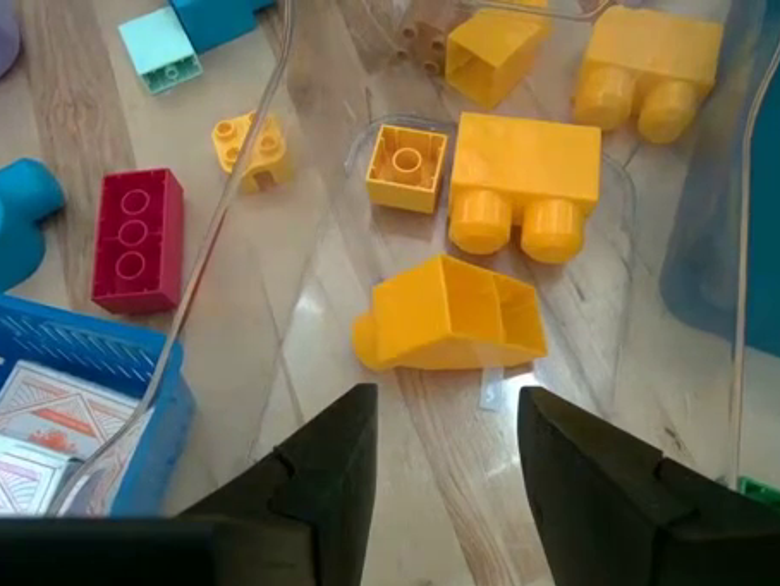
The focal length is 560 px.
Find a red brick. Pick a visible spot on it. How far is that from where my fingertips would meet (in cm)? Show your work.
Where the fingertips would meet: pixel (451, 410), depth ≈ 10.9 cm
Red brick: pixel (134, 238), depth ≈ 25.9 cm
Ahead = object depth - fingertip depth = 25.9 - 10.9 = 15.0 cm
Right of the fingertips ≈ -13.3 cm
Down from the fingertips ≈ -5.4 cm
Total distance = sqrt(ahead^2 + right^2 + down^2) = sqrt(15.0^2 + (-13.3)^2 + (-5.4)^2) = 20.8 cm
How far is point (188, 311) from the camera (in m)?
0.260
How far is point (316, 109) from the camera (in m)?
0.301
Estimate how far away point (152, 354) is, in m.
0.206
